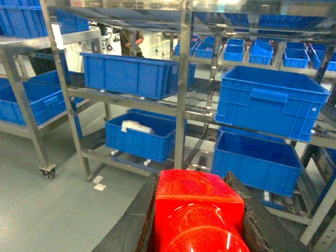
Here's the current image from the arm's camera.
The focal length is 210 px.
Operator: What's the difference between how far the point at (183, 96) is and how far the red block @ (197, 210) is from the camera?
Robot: 80.3 cm.
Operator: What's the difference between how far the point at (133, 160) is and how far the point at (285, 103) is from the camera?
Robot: 70.8 cm.
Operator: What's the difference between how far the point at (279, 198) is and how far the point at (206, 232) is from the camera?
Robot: 101.6 cm.
